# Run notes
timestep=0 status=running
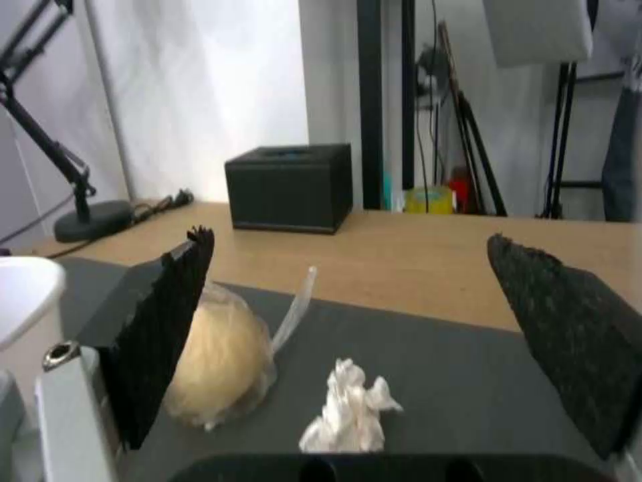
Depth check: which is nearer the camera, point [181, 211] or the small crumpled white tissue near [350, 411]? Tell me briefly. Pretty sure it's the small crumpled white tissue near [350, 411].
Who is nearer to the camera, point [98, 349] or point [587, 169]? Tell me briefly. I'd say point [98, 349].
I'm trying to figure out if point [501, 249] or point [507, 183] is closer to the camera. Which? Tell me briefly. It looks like point [501, 249] is nearer.
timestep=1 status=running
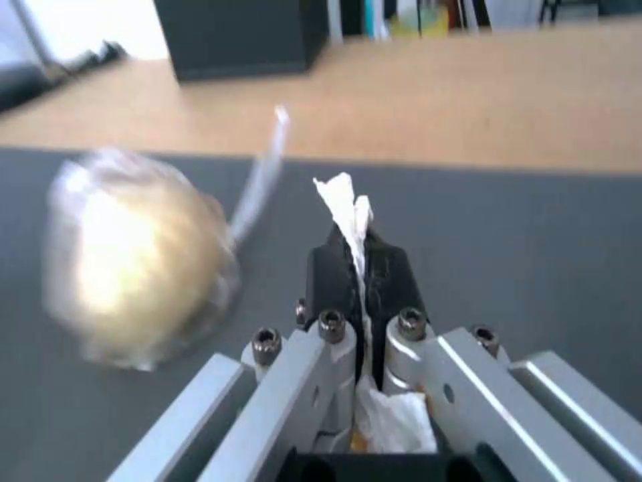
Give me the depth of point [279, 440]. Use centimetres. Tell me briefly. Point [279, 440] sits about 6.1 centimetres away.
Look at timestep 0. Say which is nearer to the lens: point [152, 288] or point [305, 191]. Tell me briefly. Pretty sure it's point [152, 288].
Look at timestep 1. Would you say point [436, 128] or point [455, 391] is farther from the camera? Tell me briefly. Point [436, 128] is the more distant one.
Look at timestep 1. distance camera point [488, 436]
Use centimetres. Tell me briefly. I'd say 6.7 centimetres.
